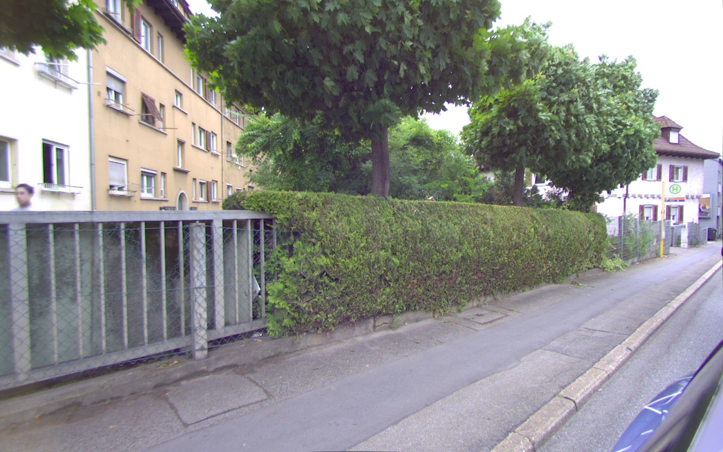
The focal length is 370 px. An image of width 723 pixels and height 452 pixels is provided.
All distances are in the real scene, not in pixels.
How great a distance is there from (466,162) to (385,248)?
10.8 meters

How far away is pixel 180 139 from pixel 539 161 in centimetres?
1703

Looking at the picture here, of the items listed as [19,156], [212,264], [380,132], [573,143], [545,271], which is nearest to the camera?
[212,264]

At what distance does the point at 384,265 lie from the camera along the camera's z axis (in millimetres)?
4356

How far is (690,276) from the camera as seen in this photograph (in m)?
10.7

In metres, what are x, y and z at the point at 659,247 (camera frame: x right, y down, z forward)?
(13.57, 1.10, 16.77)

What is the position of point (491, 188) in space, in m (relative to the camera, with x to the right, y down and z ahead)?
(4.72, -1.10, 13.08)

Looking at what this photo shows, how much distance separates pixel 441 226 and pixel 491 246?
134cm

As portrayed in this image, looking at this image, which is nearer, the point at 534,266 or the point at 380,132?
the point at 380,132

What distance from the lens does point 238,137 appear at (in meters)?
12.9

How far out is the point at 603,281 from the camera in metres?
8.71

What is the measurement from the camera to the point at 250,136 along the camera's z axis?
12830 millimetres

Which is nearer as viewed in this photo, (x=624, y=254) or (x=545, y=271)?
(x=545, y=271)

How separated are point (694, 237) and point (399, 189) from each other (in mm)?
24137

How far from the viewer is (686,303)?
7113 mm

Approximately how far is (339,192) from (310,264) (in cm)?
89

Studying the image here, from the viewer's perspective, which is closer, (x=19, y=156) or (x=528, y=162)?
(x=528, y=162)

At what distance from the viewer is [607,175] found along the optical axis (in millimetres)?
10079

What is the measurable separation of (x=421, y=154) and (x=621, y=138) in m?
5.24

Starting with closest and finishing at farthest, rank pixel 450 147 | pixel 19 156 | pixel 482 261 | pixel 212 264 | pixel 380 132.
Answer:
pixel 212 264
pixel 380 132
pixel 482 261
pixel 19 156
pixel 450 147

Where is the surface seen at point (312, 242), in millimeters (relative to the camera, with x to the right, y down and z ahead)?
(-449, 199, 3796)

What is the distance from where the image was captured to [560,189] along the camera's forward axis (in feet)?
39.3

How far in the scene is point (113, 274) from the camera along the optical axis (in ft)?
9.49
